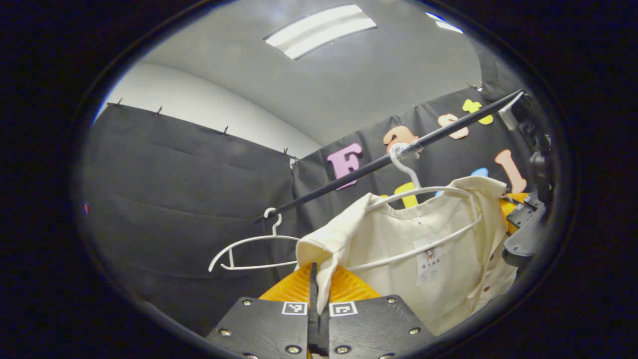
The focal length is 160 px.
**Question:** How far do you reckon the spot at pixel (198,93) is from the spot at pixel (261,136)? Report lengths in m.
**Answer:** About 1.11 m apart.

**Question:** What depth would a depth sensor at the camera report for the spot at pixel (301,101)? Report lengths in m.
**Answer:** Depth: 2.15 m.

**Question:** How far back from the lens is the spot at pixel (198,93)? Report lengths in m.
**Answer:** About 1.21 m.

